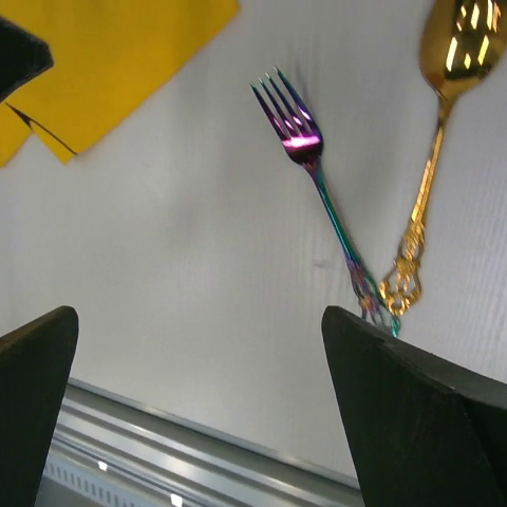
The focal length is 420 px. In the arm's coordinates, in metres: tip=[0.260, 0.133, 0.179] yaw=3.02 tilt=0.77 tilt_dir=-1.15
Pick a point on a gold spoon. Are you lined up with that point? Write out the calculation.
Gold spoon: pixel (466, 34)
Where the gripper would land, going straight down: (306, 237)
Error right in the image ~ 0.083 m
Error up in the image ~ 0.124 m
Image right, in the arm's axes = (cos(yaw), sin(yaw)) = (cos(3.02), sin(3.02)) = (-0.993, 0.121)
Image up, in the arm's axes = (-sin(yaw), cos(yaw)) = (-0.121, -0.993)
Move = error right * image right + error up * image up = 0.083 * (-0.993, 0.121) + 0.124 * (-0.121, -0.993) = (-0.097, -0.113) m
New position = tip + move = (0.260, 0.133) + (-0.097, -0.113) = (0.163, 0.020) m
Distance to move = sqrt((-0.097)**2 + (-0.113)**2) = 0.149 m
Lined up (within 0.02 m)? 0.149 >= 0.02, so no
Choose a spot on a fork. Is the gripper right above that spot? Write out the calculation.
Fork: pixel (297, 129)
Where the gripper would land, going straight down: (306, 237)
Error right in the image ~ -0.010 m
Error up in the image ~ 0.074 m
Image right, in the arm's axes = (cos(yaw), sin(yaw)) = (cos(3.02), sin(3.02)) = (-0.993, 0.121)
Image up, in the arm's axes = (-sin(yaw), cos(yaw)) = (-0.121, -0.993)
Move = error right * image right + error up * image up = -0.010 * (-0.993, 0.121) + 0.074 * (-0.121, -0.993) = (0.001, -0.075) m
New position = tip + move = (0.260, 0.133) + (0.001, -0.075) = (0.261, 0.058) m
Distance to move = sqrt(0.001**2 + (-0.075)**2) = 0.075 m
Lined up (within 0.02 m)? 0.075 >= 0.02, so no
